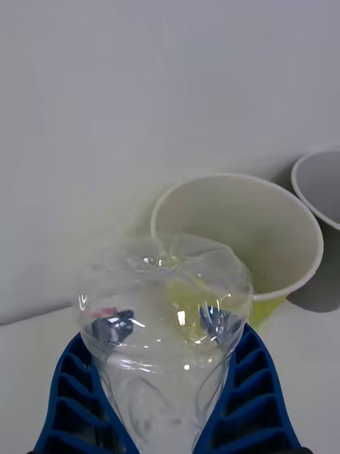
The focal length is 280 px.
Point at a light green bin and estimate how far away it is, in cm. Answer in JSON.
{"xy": [237, 234], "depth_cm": 45.9}
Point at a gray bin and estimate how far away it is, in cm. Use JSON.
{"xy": [319, 213], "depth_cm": 35.9}
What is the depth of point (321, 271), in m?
0.421
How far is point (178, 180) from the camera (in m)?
0.404
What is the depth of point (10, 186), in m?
0.323
